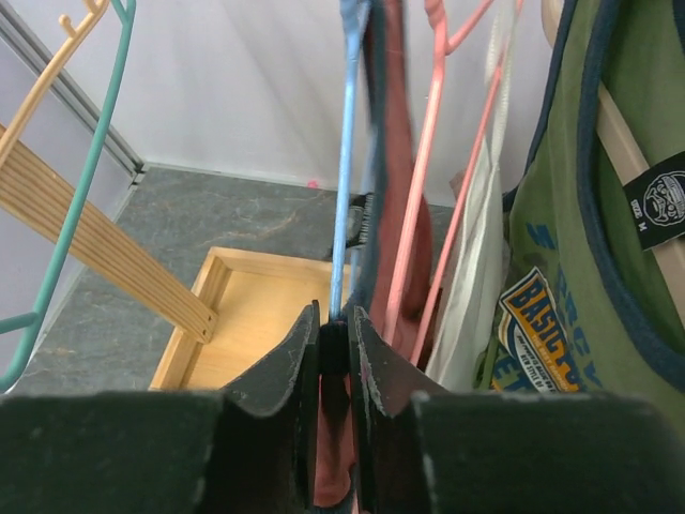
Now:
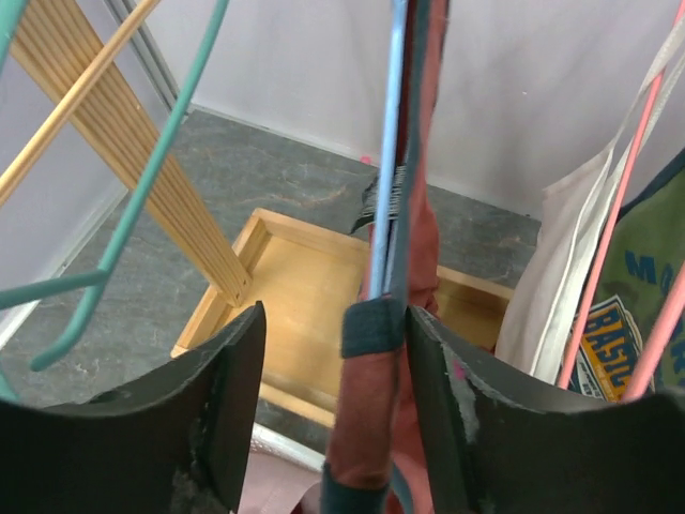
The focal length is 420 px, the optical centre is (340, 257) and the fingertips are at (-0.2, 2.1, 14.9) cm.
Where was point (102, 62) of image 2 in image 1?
[7, 143]
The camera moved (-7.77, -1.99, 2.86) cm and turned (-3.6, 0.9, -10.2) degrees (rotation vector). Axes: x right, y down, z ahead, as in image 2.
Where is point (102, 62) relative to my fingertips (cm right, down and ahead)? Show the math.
In image 1: (7, 143)
Lens distortion: small
Without the rotation = (7, 143) rotated by (3.6, -0.9, 10.2) degrees = (17, 52)
Parallax in x = 17 − 102 = -85 px
Pixels from centre = 17 − 340 = -323 px
Depth = (focal length × move right − pixels from centre × move ahead) ÷ parallax = (420 × (-7.77) − (-323) × 2.86) ÷ (-85) = (-3263.4 − (-923.78)) ÷ (-85) = -2339.62 ÷ (-85) = 27.5 cm
Right of the camera ≈ -15.9 cm
Down from the camera ≈ -13.0 cm
From the fingertips = (right, down, depth) − fingertips = (-15.9, -13.0, 27.5) − (-0.2, 2.1, 14.9) = (-15.7, -15.1, 12.6) cm
Between the fingers? no
